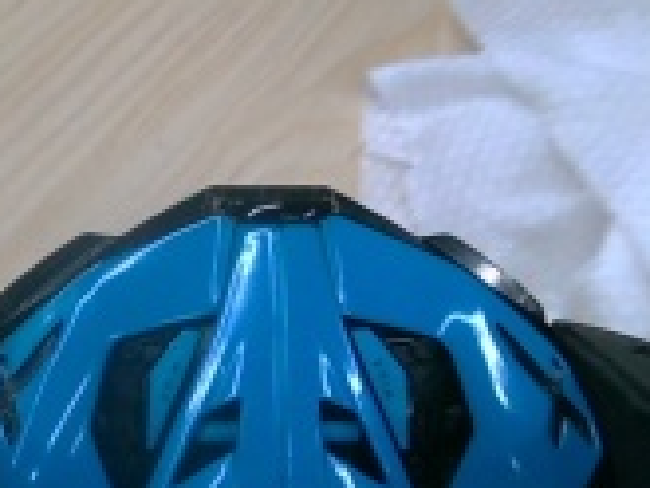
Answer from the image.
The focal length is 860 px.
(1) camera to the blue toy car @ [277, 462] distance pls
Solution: About 70 millimeters
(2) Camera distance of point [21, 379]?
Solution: About 74 millimeters
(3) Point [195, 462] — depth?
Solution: About 70 millimeters
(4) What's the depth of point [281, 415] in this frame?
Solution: About 73 millimeters
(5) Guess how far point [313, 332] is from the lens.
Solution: About 77 millimeters
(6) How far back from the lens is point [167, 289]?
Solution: About 78 millimeters
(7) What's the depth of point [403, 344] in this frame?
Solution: About 79 millimeters
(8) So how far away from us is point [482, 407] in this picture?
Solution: About 79 millimeters
